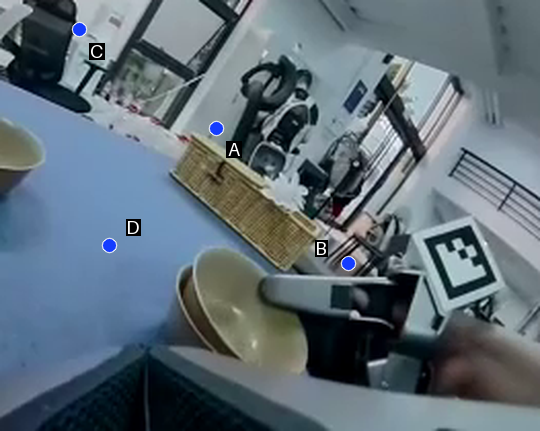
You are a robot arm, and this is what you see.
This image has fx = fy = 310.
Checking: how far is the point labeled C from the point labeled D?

3.1 meters

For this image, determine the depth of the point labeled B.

4.2 meters

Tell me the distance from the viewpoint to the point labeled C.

2.2 meters

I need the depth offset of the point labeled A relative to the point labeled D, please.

2.8 meters

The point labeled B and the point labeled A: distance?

2.4 meters

